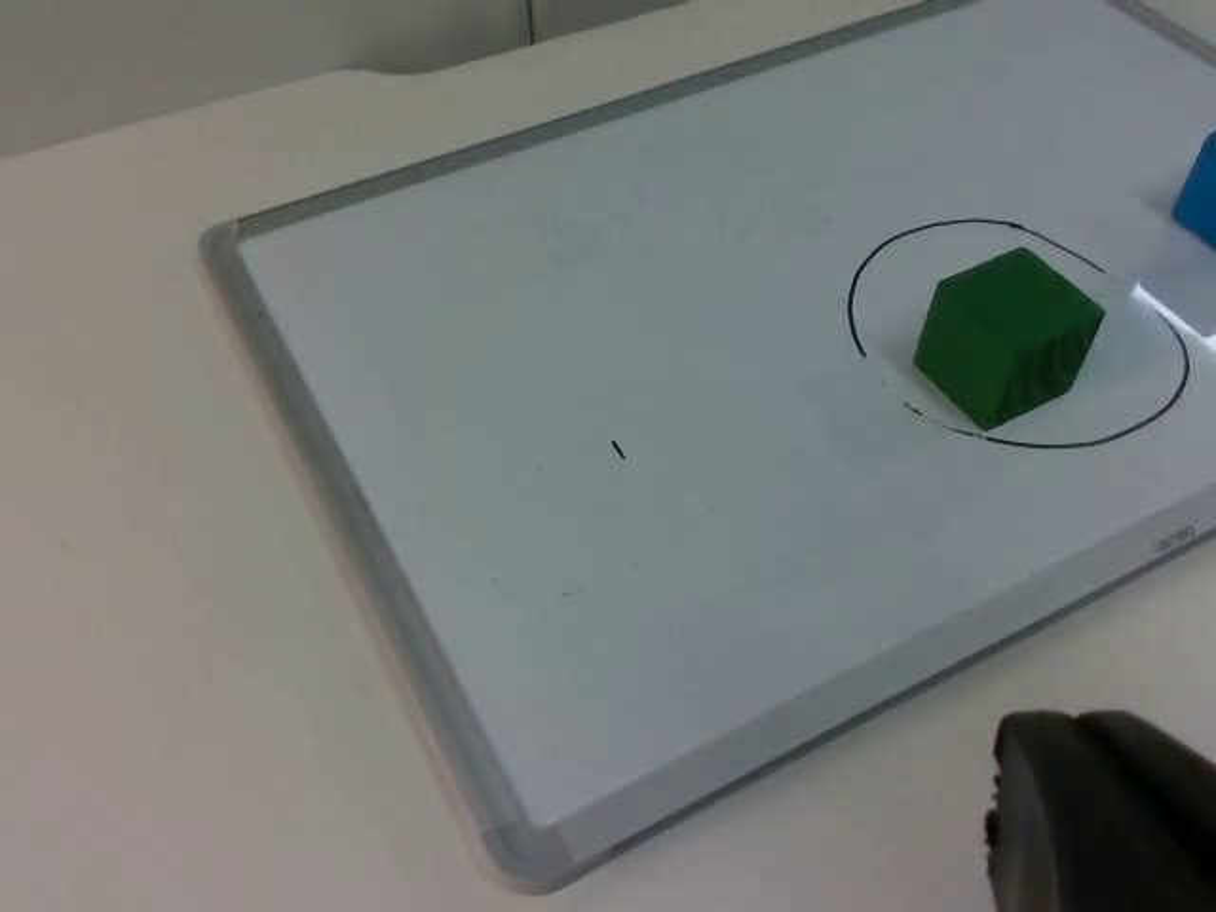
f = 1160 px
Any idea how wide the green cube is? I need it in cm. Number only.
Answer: 7.5
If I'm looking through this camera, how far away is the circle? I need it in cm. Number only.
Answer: 52.8
